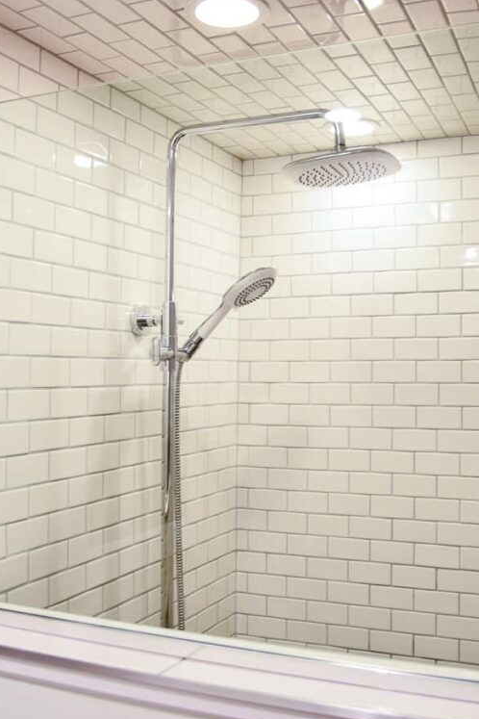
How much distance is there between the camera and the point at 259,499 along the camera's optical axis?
5.99ft

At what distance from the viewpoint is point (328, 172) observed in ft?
5.31

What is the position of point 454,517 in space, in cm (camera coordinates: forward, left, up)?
(173, -49, -36)

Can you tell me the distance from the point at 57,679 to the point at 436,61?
4.36 feet

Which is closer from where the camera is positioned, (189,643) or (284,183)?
(189,643)

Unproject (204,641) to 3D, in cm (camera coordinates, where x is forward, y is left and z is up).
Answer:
(139, 6, -50)

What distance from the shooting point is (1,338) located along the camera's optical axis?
170 centimetres

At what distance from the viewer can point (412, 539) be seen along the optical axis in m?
1.76

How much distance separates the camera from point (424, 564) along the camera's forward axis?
176cm

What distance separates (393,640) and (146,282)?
1010 mm

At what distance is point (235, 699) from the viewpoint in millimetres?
1214

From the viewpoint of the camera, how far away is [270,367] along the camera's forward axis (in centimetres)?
176

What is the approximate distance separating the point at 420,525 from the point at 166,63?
4.39 ft

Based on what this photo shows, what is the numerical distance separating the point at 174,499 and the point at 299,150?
861 mm

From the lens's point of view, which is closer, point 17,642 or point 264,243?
point 17,642

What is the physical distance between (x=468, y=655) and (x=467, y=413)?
21.6 inches

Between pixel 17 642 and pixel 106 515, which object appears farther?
pixel 106 515

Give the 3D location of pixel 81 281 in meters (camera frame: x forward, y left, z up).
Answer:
(1.81, 0.38, 0.19)

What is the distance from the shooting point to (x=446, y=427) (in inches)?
65.4

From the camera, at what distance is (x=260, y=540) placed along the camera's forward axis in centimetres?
184

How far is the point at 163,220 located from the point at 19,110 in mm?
405
